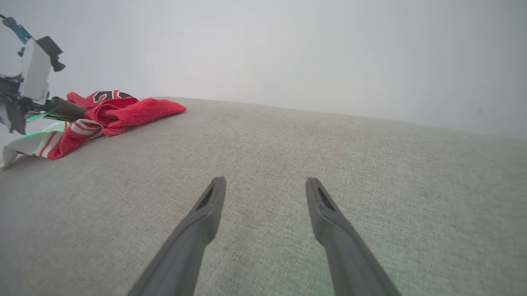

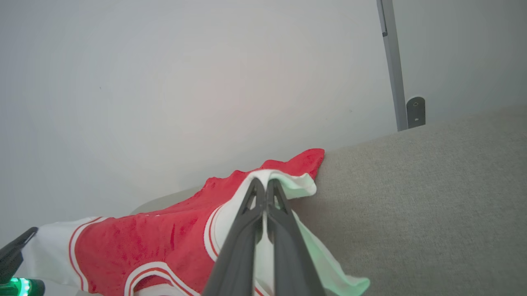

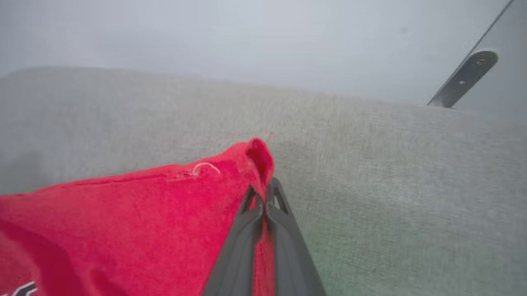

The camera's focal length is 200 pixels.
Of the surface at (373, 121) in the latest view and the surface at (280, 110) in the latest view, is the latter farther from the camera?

yes

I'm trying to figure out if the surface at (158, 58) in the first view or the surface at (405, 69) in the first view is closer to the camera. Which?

the surface at (405, 69) in the first view

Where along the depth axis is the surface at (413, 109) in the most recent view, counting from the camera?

approximately 183mm

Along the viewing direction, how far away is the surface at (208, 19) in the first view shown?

approximately 567mm

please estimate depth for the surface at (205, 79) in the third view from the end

approximately 691mm

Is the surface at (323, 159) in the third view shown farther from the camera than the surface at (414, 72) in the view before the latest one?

no

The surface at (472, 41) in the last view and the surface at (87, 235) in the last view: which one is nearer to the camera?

the surface at (87, 235) in the last view

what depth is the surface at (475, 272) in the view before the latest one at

approximately 183mm

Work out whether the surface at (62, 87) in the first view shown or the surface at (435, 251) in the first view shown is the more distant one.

the surface at (62, 87) in the first view shown

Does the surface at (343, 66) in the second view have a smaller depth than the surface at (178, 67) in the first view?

yes

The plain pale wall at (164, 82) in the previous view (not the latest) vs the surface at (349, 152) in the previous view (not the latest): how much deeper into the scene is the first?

approximately 191mm

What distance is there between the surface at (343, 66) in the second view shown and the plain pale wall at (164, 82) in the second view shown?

approximately 486mm

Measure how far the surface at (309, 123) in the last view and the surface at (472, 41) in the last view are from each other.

approximately 301mm

